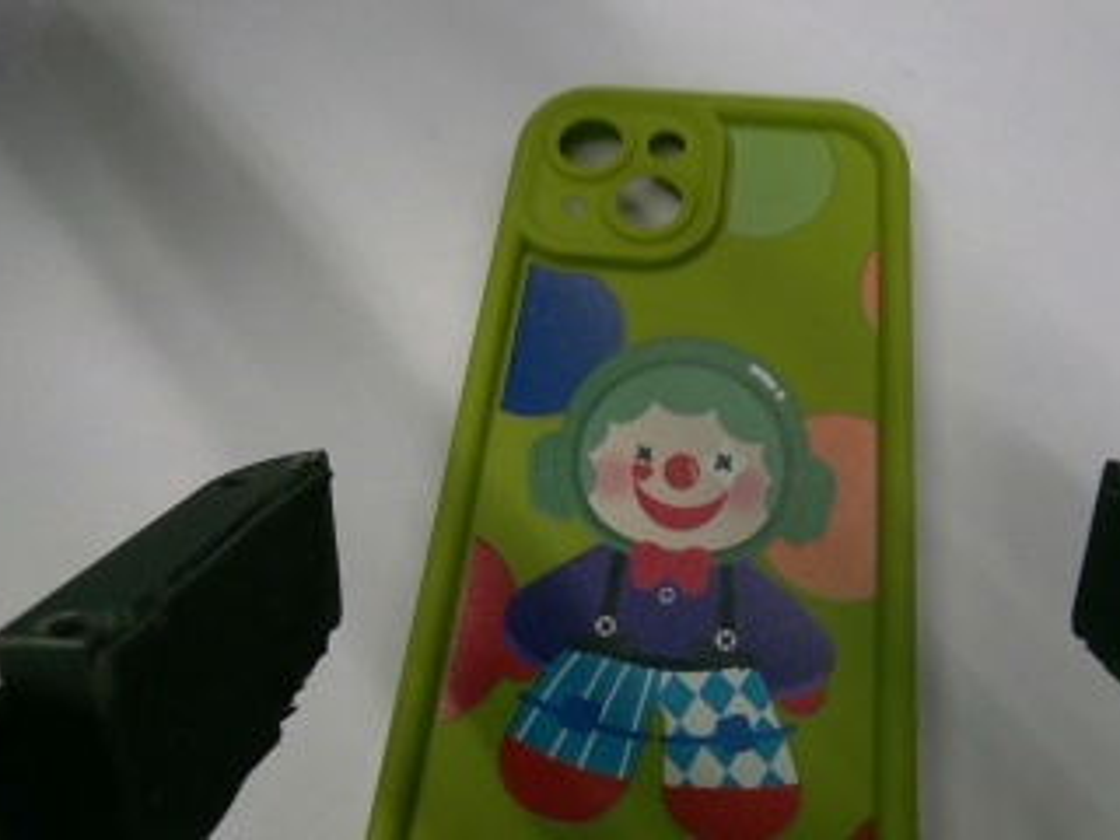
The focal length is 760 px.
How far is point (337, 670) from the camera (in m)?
0.126
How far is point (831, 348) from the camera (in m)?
0.130
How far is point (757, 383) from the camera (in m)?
0.128
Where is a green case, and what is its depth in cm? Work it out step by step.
Location: (659, 687)
Opposite edges: (449, 465), (911, 465)
Size in pixels = 911 - 449 = 462 px
True size ≈ 7.4 cm
Depth = focal length * true size / size in pixels = 760 * 7.4 / 462 = 12.2 cm
